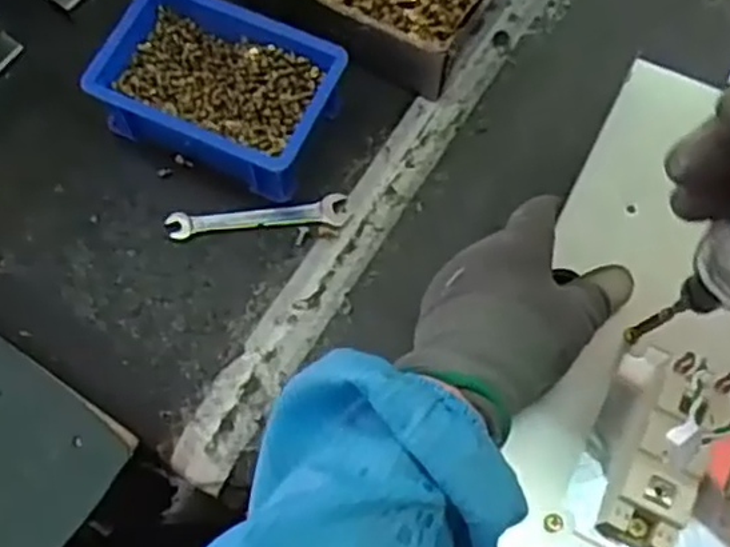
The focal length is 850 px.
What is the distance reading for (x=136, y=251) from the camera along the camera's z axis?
21.97 inches

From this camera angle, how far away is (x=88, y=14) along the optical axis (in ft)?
2.061

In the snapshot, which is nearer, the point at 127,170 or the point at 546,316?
the point at 546,316

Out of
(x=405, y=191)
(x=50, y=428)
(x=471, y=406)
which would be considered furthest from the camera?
(x=405, y=191)

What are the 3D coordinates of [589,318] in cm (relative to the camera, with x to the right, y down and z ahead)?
(11.1, 2.2, 42.3)

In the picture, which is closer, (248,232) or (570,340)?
(570,340)

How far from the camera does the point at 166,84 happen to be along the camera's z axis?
1.895ft

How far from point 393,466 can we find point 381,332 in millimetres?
188

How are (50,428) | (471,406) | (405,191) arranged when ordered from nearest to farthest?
(471,406) < (50,428) < (405,191)

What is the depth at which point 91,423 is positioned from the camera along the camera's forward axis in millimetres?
514

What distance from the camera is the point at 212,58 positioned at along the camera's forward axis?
0.590 metres

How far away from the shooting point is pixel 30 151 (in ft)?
1.915

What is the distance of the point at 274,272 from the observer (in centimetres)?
55.1

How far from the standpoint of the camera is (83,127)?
0.592 metres

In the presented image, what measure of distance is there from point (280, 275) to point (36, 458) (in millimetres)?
187

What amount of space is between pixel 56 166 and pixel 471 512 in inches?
15.29

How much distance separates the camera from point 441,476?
1.131ft

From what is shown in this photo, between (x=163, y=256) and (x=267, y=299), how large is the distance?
7.7cm

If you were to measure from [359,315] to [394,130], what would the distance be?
5.58 inches

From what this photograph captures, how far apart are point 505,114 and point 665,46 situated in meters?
0.138

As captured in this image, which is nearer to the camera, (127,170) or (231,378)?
(231,378)

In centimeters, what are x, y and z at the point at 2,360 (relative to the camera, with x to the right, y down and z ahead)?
(-23.1, 5.6, 53.1)

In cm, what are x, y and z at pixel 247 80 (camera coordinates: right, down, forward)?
(-8.0, -13.1, 57.2)
